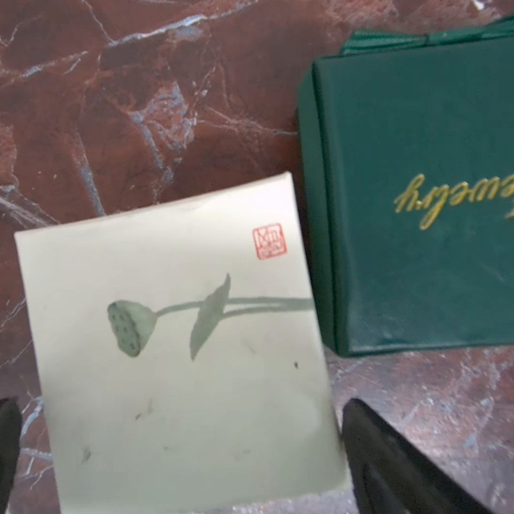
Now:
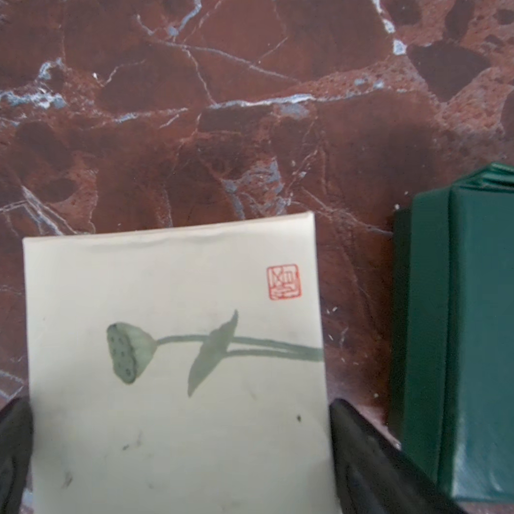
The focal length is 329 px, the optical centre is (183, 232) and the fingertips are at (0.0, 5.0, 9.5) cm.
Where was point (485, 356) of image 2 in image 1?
[363, 214]
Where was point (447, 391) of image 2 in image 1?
[332, 254]
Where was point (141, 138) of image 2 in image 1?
[48, 87]
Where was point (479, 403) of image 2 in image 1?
[363, 261]
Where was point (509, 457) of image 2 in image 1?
[398, 307]
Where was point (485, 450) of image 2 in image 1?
[374, 305]
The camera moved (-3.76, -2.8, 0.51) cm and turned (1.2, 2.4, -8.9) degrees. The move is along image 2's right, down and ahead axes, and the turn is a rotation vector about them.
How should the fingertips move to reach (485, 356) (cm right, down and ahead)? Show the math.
Match in image 1: (363, 214)
Lens distortion: small
Without the rotation = (363, 214) rotated by (-1.2, -2.4, 8.9) degrees = (346, 248)
Disparity in x = 346 - 485 = -139 px
Pixels from centre = 346 - 183 = 163 px
Depth = (focal length · move right - pixels from centre · move ahead) / disparity = (329 · (-3.76) - 163 · 0.51) / (-139) = (-1237.04 - 83.13) / (-139) = -1320.17 / (-139) = 9.5 cm
Right of the camera ≈ 8.8 cm
Down from the camera ≈ 3.3 cm
From the fingertips = (right, down, depth) - fingertips = (8.8, 3.3, 9.5) - (0.0, 5.0, 9.5) = (8.8, -1.7, 0.0) cm
Between the fingers? no
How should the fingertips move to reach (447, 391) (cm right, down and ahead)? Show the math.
Match in image 1: (332, 254)
Lens distortion: small
Without the rotation = (332, 254) rotated by (-1.2, -2.4, 8.9) degrees = (310, 282)
Disparity in x = 310 - 447 = -137 px
Pixels from centre = 310 - 183 = 127 px
Depth = (focal length · move right - pixels from centre · move ahead) / disparity = (329 · (-3.76) - 127 · 0.51) / (-137) = (-1237.04 - 64.77) / (-137) = -1301.81 / (-137) = 9.5 cm
Right of the camera ≈ 7.6 cm
Down from the camera ≈ 4.3 cm
From the fingertips = (right, down, depth) - fingertips = (7.6, 4.3, 9.5) - (0.0, 5.0, 9.5) = (7.6, -0.7, 0.0) cm
Between the fingers? no
